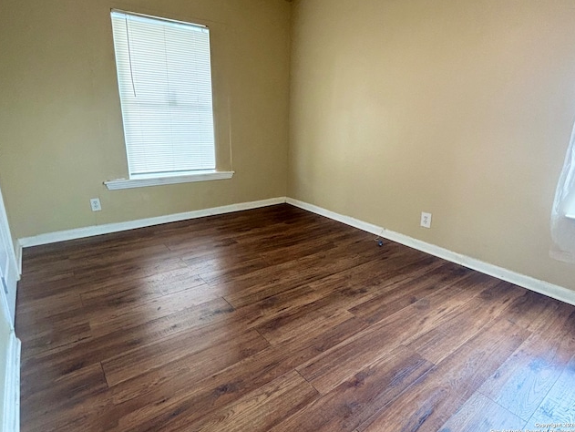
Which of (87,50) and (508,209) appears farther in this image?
(87,50)

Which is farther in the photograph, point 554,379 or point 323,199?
point 323,199

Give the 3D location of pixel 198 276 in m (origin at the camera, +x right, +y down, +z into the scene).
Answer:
(-0.66, 0.45, 2.38)

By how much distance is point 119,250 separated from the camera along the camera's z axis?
2808mm

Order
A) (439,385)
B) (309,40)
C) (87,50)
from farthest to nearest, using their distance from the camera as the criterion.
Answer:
(309,40) > (87,50) > (439,385)

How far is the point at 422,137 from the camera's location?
2738 mm

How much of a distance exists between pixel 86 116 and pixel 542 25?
350 cm

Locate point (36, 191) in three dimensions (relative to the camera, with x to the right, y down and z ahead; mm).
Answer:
(-2207, -212, 2834)

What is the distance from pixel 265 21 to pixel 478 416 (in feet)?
13.0

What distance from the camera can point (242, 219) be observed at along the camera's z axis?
372cm

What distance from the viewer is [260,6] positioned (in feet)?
11.7

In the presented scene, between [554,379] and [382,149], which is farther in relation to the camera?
[382,149]

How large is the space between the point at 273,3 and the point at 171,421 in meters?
4.02

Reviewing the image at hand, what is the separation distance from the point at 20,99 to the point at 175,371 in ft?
8.53

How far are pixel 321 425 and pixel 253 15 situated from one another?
3839mm

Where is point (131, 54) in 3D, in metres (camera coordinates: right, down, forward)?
(-1.44, -1.49, 2.98)

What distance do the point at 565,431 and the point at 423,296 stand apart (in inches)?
38.1

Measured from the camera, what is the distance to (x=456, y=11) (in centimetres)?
235

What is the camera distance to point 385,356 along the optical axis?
5.26 feet

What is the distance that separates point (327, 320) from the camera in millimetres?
1886

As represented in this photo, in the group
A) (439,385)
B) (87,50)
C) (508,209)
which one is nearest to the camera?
(439,385)

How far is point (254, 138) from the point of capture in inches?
155

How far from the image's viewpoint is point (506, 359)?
1598 mm
